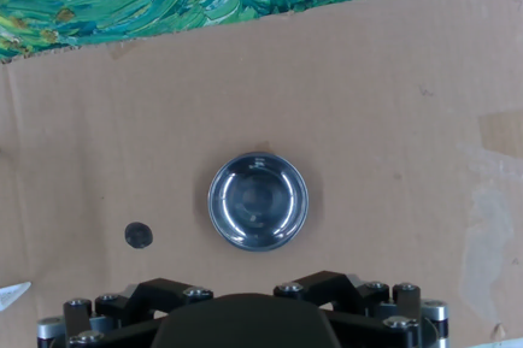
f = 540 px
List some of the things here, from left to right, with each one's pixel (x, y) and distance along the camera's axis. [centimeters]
black round disc: [139, 235]; 44.1 cm
metal bowl: [258, 201]; 42.9 cm

